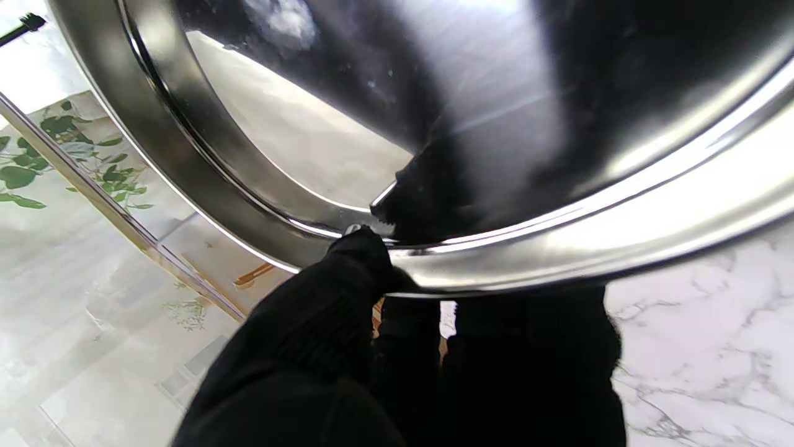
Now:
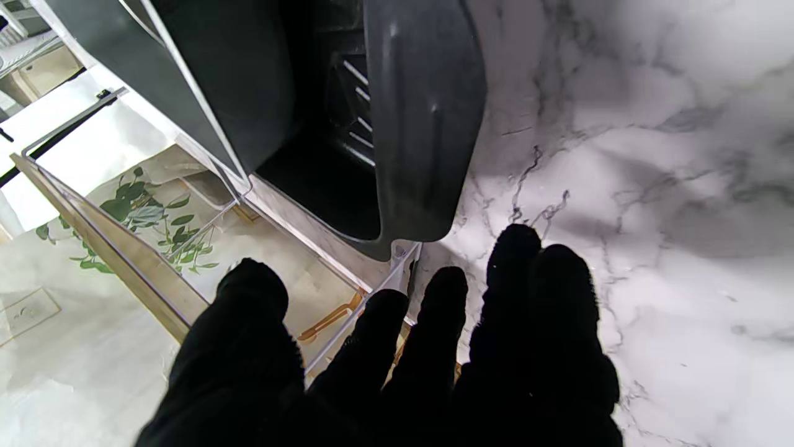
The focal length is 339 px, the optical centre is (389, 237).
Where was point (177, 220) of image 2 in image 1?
[108, 158]
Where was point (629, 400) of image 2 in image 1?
hidden
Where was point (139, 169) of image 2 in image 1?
[67, 103]
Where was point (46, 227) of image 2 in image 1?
out of view
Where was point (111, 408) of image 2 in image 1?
[25, 339]
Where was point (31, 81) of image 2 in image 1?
out of view
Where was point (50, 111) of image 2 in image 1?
out of view
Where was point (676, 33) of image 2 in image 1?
out of view
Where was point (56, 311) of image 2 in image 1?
out of view
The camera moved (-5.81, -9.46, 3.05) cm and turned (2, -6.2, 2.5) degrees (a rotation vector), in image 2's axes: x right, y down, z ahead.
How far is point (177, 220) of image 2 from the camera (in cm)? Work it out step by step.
In image 1: (108, 158)
Lens distortion: small
Without the rotation = (108, 158) rotated by (-2, 6.2, -2.5) degrees = (164, 186)
Parallax in y = 186 - 220 = -34 px
Pixels from centre = 186 - 237 = -51 px
Depth = (focal length × move down - pixels from centre × move ahead) / parallax = (339 × (-9.46) - (-51) × 3.05) / (-34) = (-3206.94 - (-155.55)) / (-34) = -3051.39 / (-34) = 89.7 cm
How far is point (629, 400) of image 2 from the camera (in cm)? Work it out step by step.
In image 1: hidden, so can't triangulate
Estimated depth ≈ 25.8 cm
